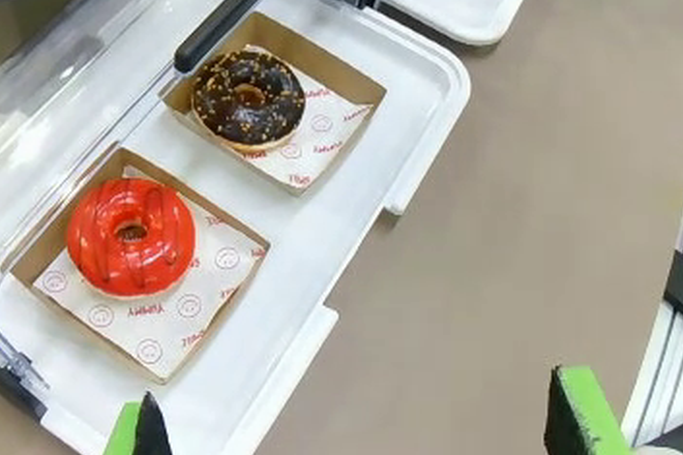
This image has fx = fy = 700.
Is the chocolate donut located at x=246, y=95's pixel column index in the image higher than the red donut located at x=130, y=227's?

yes

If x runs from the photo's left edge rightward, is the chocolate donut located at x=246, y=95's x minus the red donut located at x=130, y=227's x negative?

no

